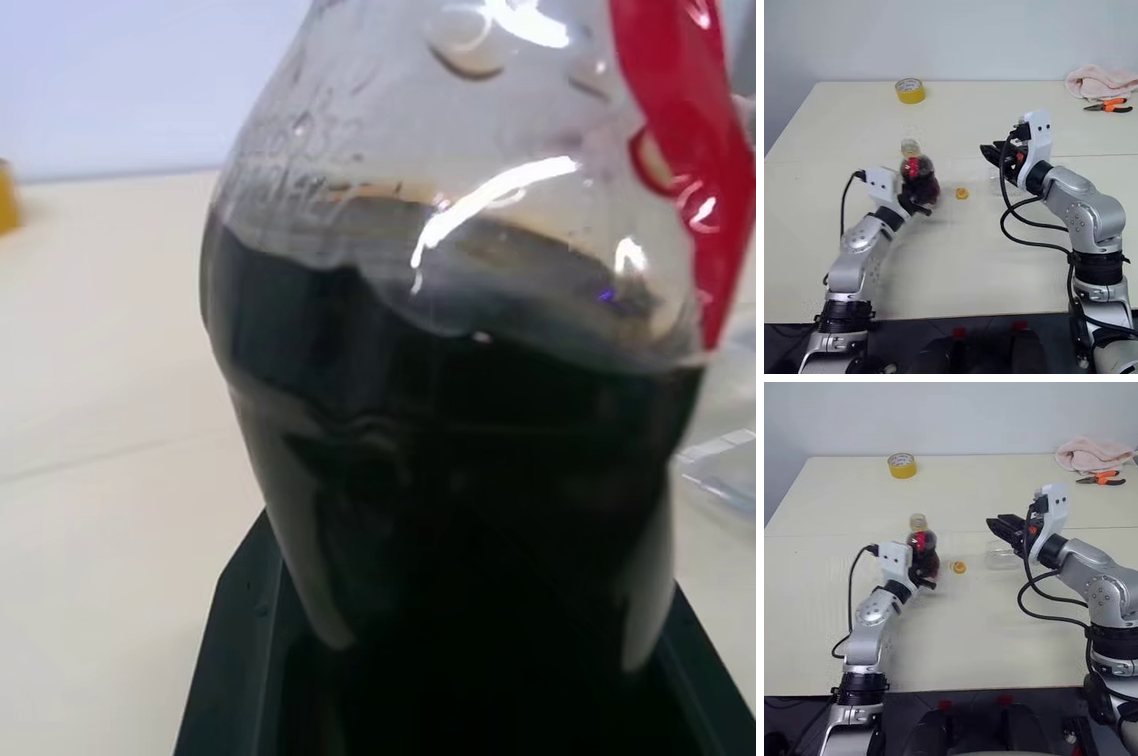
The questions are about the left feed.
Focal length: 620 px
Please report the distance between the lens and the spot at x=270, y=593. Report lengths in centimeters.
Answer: 6.5
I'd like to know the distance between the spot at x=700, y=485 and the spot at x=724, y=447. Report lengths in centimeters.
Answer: 2.8
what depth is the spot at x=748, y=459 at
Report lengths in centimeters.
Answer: 22.9
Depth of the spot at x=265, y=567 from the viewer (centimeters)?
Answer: 7.0
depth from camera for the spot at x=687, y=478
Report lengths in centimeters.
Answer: 21.8
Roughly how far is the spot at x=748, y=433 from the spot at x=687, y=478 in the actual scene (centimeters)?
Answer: 4.5
